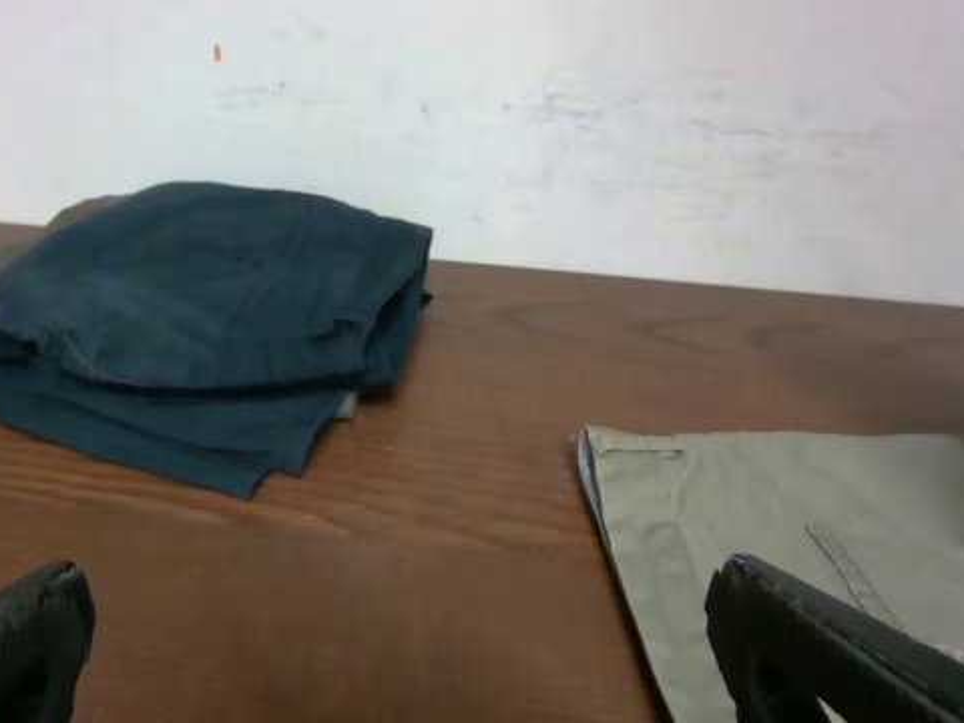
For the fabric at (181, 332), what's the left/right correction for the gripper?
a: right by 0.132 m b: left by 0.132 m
b
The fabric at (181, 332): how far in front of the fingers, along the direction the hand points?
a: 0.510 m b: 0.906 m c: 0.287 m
c
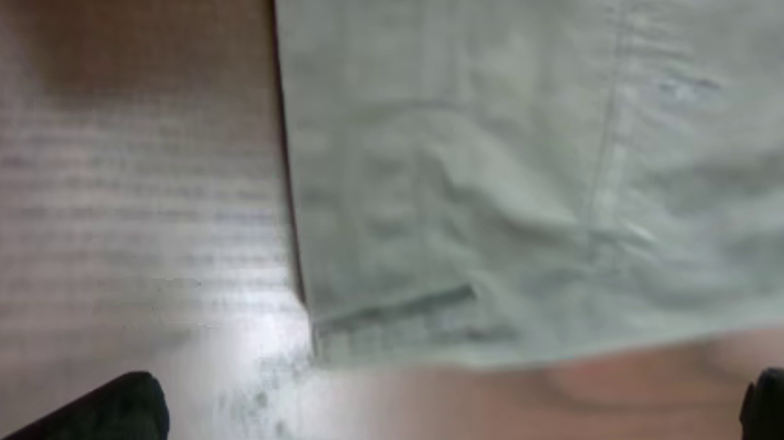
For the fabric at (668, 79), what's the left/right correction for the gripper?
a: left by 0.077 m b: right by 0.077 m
b
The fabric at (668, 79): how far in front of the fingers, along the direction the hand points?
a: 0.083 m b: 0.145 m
b
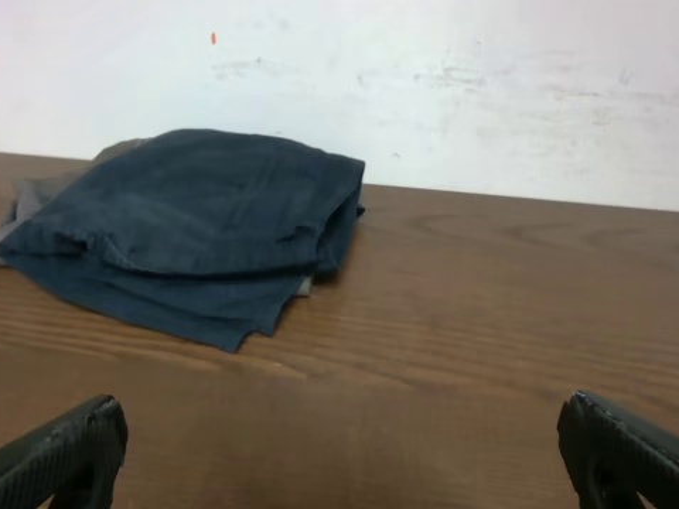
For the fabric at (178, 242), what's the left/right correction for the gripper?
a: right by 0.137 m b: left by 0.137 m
b
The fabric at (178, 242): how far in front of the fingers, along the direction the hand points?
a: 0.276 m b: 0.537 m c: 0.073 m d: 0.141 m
a
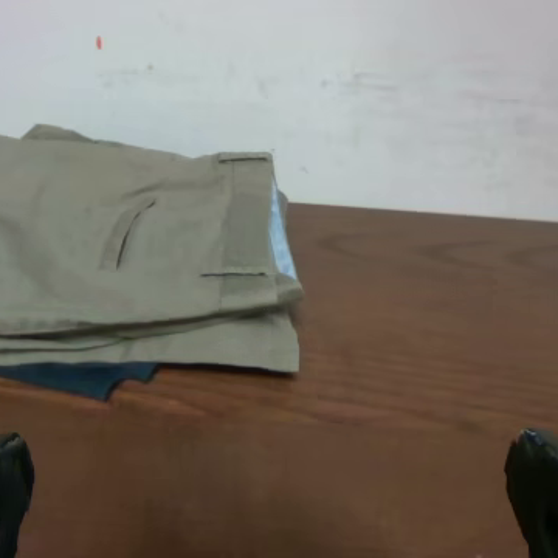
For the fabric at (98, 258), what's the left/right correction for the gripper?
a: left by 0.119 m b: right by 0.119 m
a
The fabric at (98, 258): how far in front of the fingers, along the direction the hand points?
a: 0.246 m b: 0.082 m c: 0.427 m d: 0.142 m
a
